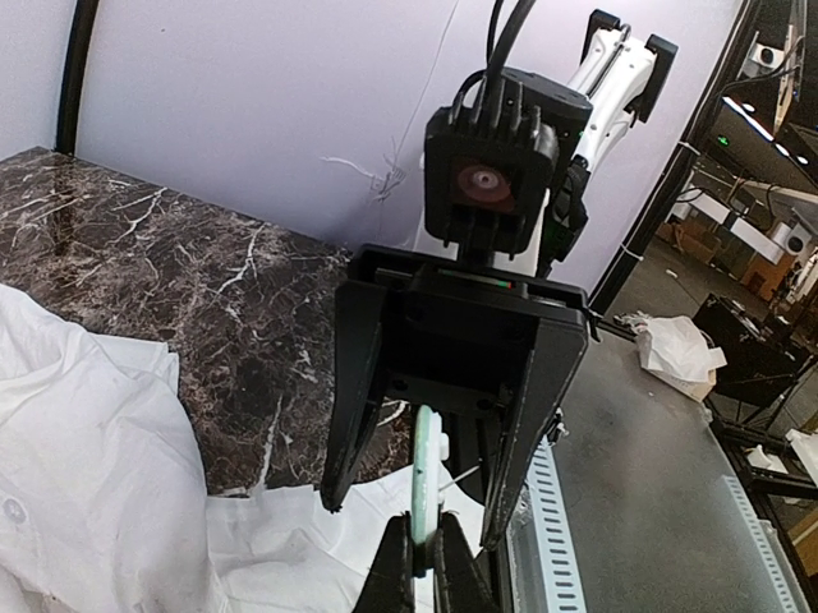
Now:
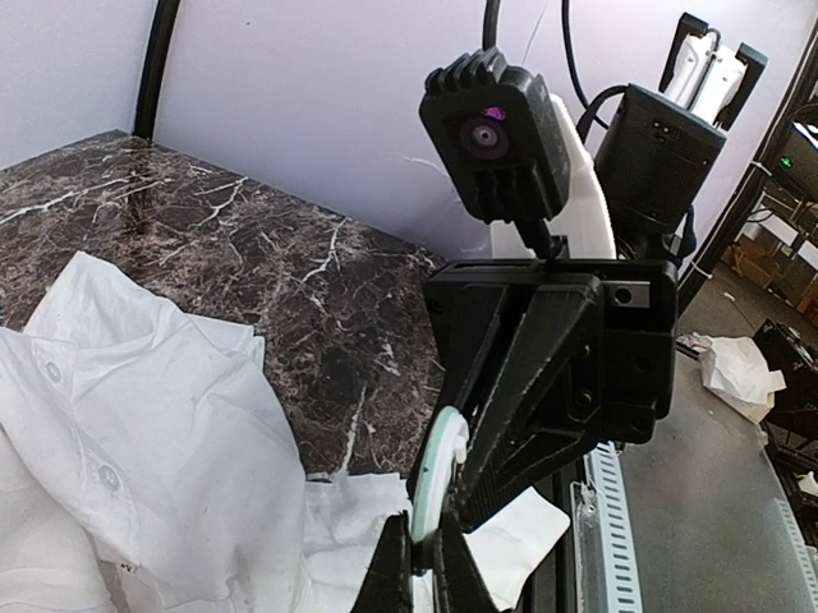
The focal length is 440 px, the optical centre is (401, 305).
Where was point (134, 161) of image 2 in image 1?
[54, 179]
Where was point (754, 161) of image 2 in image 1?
[682, 141]
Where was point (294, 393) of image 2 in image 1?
[209, 409]
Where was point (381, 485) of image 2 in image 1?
[295, 498]
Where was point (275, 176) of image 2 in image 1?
[194, 185]
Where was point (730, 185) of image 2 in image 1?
[657, 167]
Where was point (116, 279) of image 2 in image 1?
[26, 306]
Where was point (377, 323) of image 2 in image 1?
[294, 330]
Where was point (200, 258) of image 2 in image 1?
[116, 276]
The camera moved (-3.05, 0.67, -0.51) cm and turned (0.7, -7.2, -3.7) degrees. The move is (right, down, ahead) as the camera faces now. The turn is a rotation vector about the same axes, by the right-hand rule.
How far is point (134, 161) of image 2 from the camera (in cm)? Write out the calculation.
Same point in image 1: (54, 179)
Lens distortion: too large to triangulate
Depth ≈ 55.4 cm
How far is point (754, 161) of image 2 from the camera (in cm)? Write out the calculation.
Same point in image 1: (682, 141)
Lens distortion: too large to triangulate
Depth ≈ 50.0 cm
